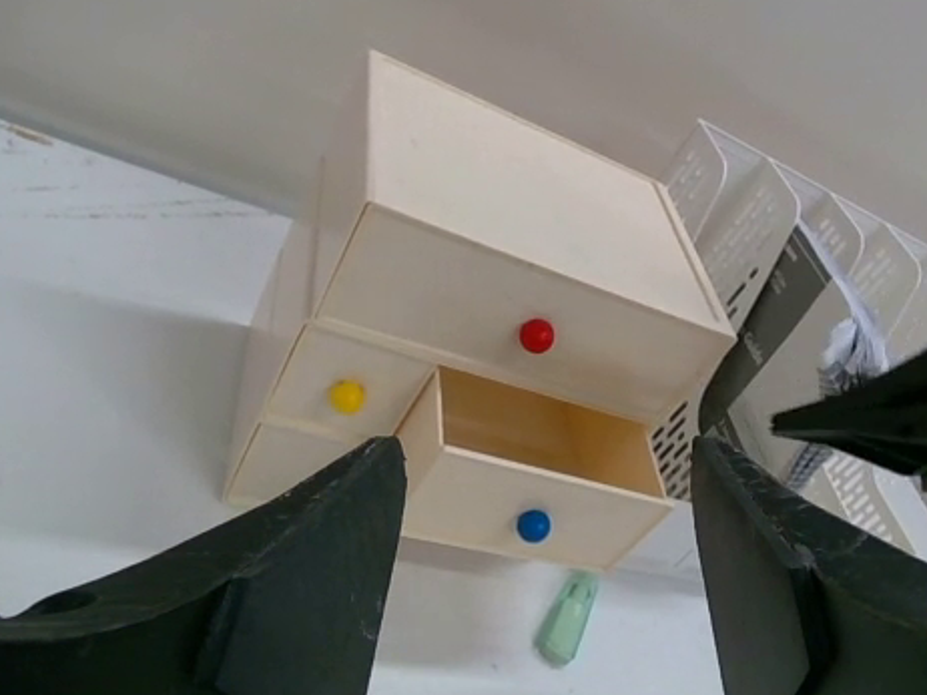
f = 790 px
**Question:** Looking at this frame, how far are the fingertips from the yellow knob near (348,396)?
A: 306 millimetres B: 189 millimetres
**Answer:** A

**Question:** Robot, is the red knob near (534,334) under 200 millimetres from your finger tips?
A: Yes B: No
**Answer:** B

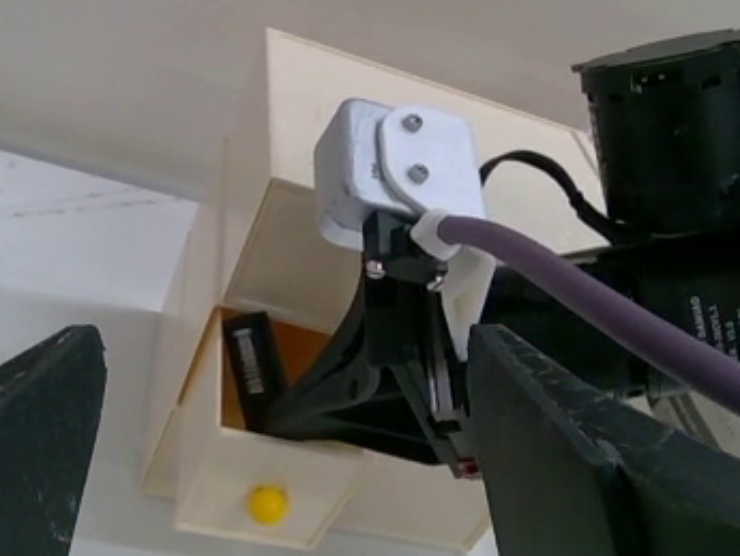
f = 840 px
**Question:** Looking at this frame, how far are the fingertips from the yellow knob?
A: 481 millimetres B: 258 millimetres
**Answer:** B

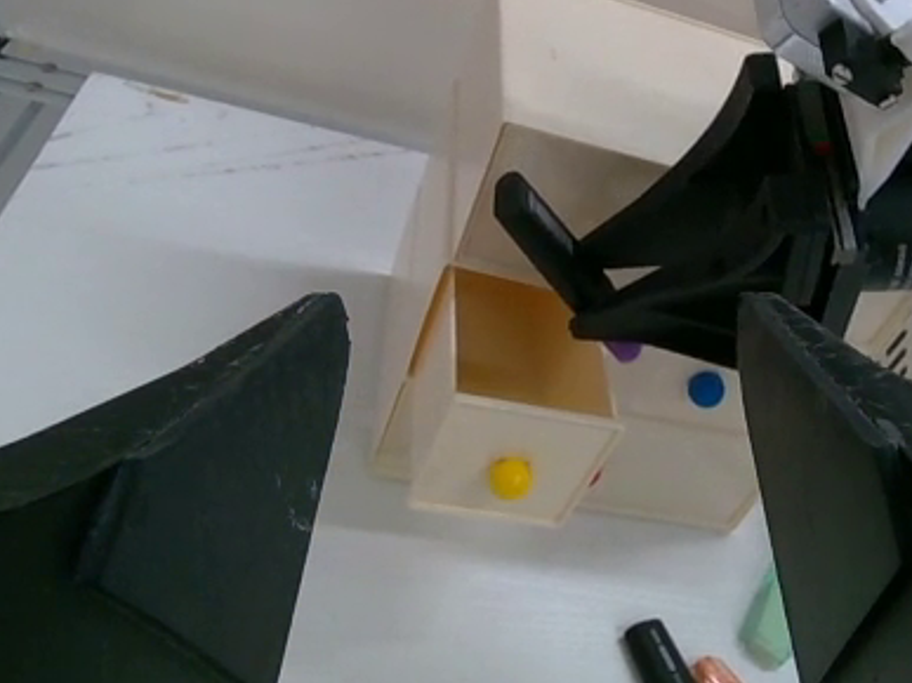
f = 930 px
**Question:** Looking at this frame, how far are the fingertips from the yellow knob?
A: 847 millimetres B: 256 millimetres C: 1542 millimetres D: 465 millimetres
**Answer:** B

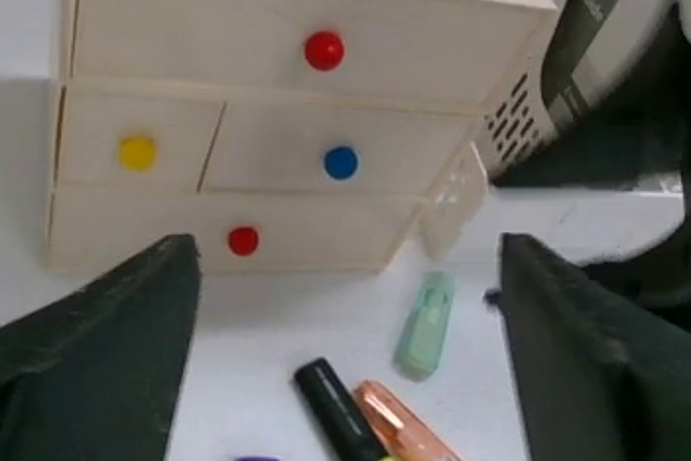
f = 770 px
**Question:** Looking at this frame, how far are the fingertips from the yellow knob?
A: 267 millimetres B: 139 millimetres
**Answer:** A

